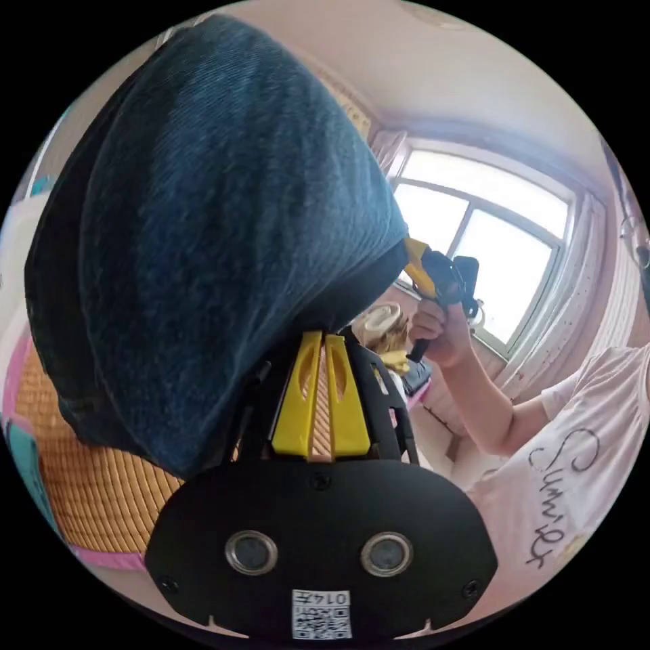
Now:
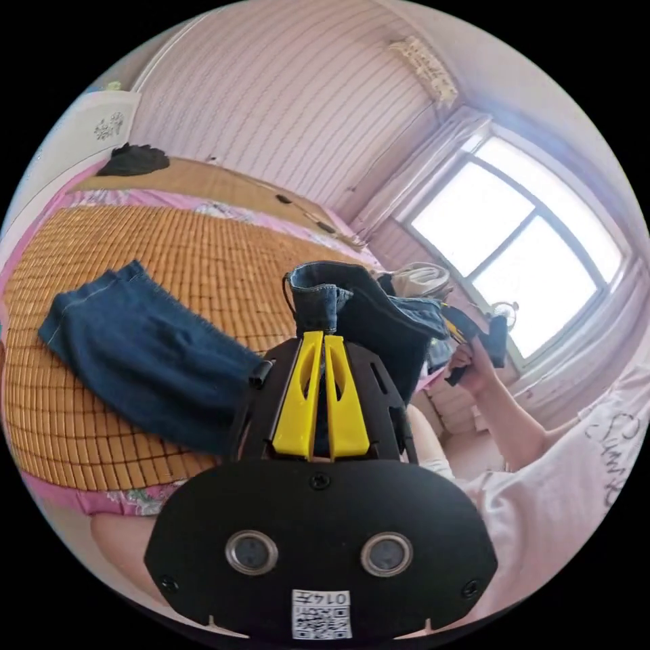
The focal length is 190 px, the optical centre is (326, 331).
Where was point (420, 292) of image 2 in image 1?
[375, 336]
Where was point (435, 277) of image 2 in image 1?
[389, 316]
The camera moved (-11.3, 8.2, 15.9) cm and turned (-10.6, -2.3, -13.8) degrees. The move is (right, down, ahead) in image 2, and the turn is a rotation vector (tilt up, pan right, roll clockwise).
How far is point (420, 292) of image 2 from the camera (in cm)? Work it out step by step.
In image 1: (375, 336)
Lens distortion: too large to triangulate
Estimated depth ≈ 73.8 cm
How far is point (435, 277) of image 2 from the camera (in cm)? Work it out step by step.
In image 1: (389, 316)
Lens distortion: too large to triangulate
Estimated depth ≈ 81.2 cm
